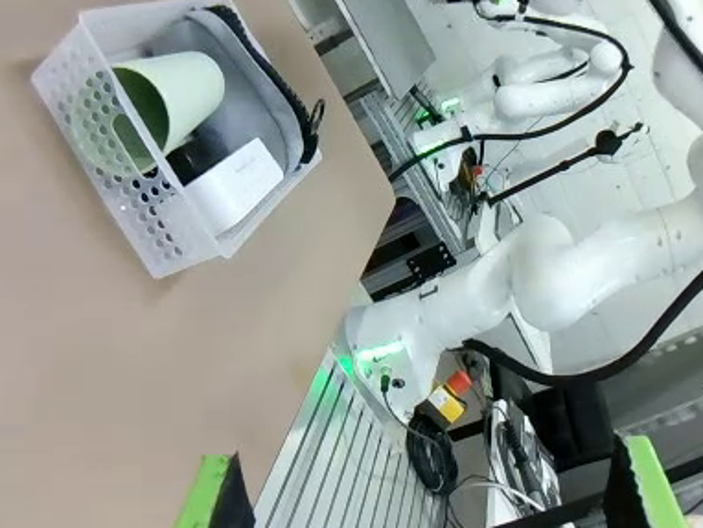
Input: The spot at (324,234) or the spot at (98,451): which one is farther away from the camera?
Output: the spot at (324,234)
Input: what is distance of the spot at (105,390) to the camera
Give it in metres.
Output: 0.425 meters
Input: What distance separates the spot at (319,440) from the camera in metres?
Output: 0.905 meters
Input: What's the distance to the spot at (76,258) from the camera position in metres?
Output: 0.449 meters
